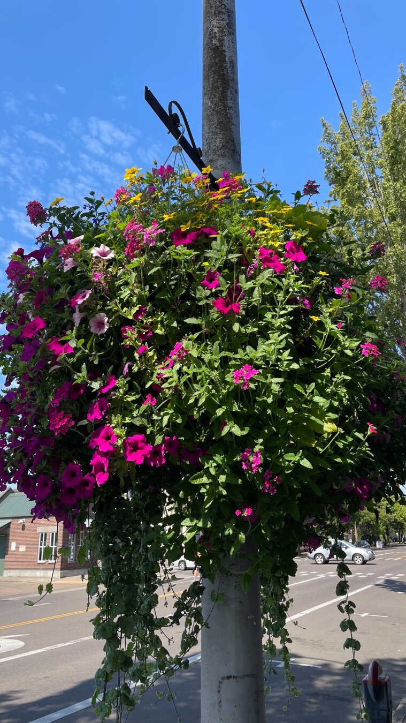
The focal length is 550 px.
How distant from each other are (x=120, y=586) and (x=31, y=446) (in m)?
0.55

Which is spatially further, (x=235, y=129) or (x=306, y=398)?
(x=235, y=129)

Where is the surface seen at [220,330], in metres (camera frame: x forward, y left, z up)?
(1.65, -0.05, 0.09)

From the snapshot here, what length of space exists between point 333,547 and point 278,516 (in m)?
0.81

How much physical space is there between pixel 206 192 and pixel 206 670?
1.69 metres

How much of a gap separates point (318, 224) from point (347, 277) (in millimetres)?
240

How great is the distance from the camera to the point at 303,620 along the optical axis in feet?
38.8

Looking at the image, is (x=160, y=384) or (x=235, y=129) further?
(x=235, y=129)

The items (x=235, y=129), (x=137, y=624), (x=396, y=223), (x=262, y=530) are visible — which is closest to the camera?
(x=262, y=530)

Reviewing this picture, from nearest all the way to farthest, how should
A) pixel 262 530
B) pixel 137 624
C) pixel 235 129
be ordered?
pixel 262 530
pixel 137 624
pixel 235 129

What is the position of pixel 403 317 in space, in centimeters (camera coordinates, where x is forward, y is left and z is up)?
(1357, -495, 108)

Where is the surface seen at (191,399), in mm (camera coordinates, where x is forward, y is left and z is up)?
(1497, 31, -104)

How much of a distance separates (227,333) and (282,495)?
1.64 ft

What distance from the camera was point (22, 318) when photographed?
1.93 metres

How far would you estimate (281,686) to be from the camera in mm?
7238

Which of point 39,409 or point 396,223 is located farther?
point 396,223

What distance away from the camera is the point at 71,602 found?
17484 millimetres

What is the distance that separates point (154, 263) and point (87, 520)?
3.06 ft

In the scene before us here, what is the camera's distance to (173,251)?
176cm

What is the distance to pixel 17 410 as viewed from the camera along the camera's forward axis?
1795mm

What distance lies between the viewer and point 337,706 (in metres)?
6.51

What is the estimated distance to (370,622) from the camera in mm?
12008

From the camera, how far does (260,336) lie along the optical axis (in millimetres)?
1668
